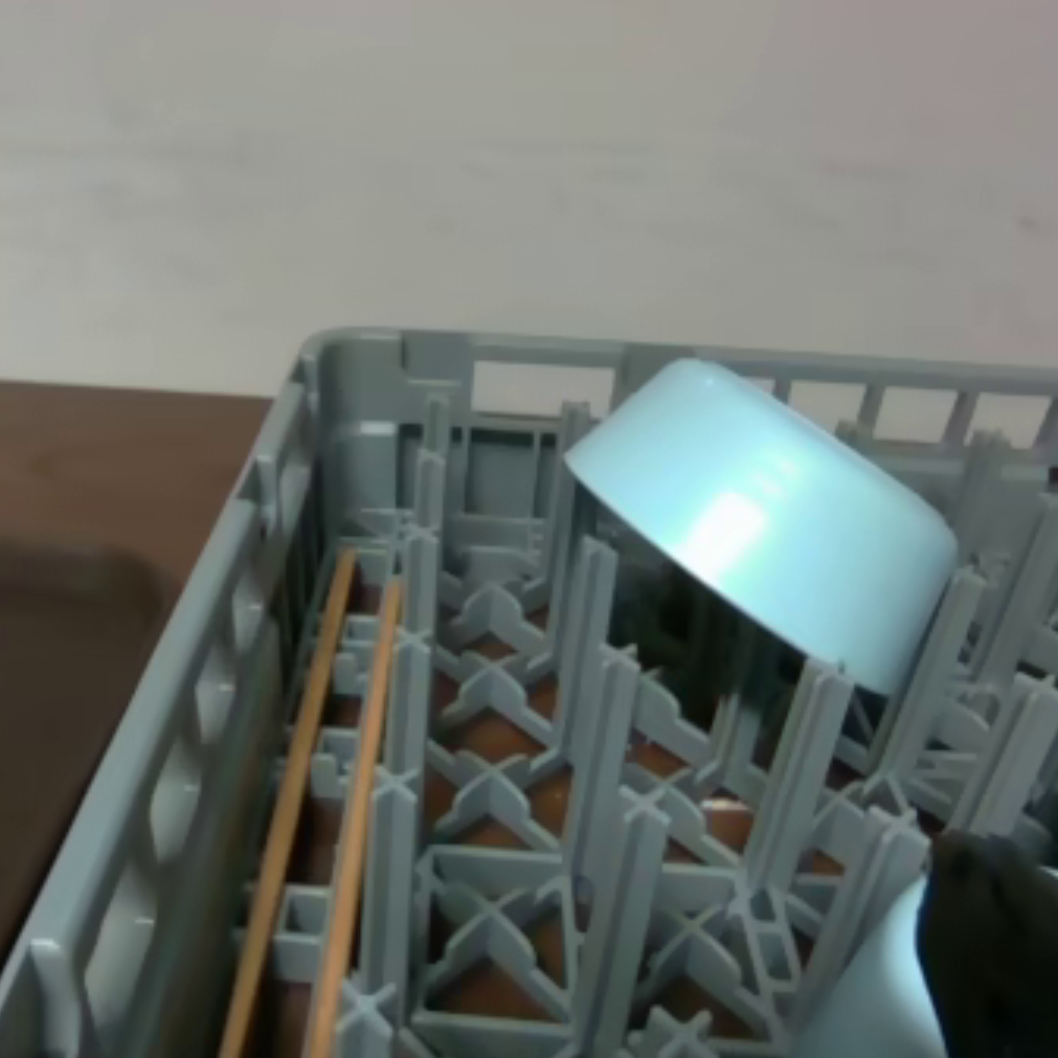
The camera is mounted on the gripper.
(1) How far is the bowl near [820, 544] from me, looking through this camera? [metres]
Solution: 0.257 metres.
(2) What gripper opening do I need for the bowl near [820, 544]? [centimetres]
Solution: 5.1 centimetres.
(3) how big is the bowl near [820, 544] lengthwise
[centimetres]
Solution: 10.1 centimetres.
